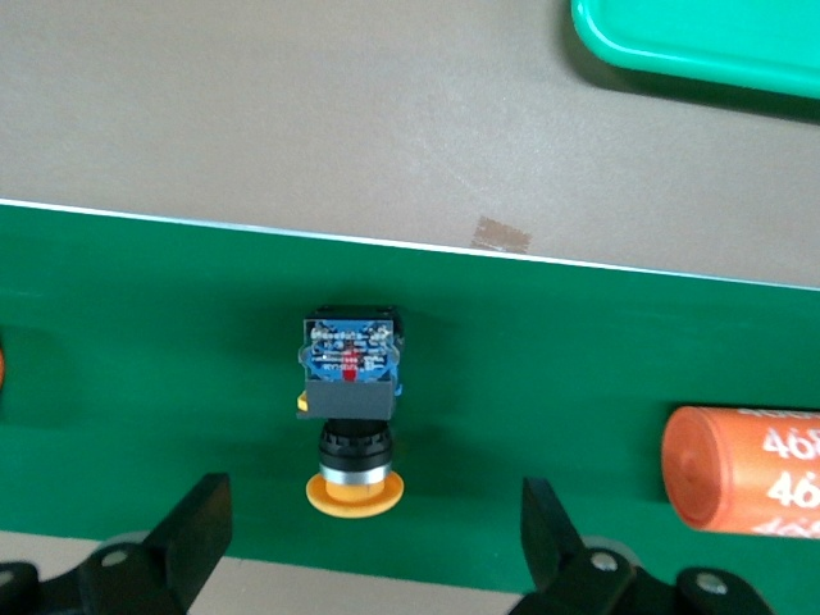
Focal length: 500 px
[request] Would you say the green belt at 577,373 is less than 0.055 meters from the gripper's fingertips?
[A] No
[B] Yes
[reply] [A]
[request] Estimate the sideways and vertical offset of the yellow-capped button at 350,417 from the gripper's line of sight. No need to be exact.
[reply] 0.01 meters to the left / 0.02 meters up
